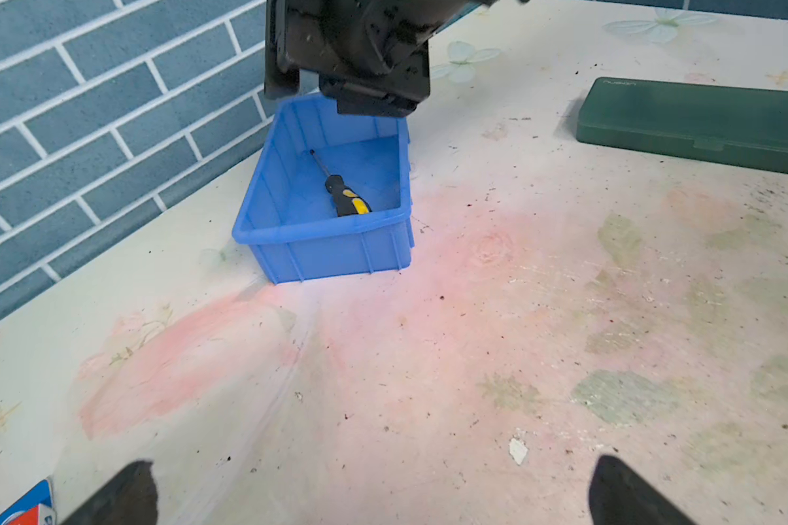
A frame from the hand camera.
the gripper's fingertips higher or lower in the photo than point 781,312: Lower
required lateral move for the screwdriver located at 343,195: Left
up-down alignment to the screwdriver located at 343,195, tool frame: 0.083 m down
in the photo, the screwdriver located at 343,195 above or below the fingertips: Above
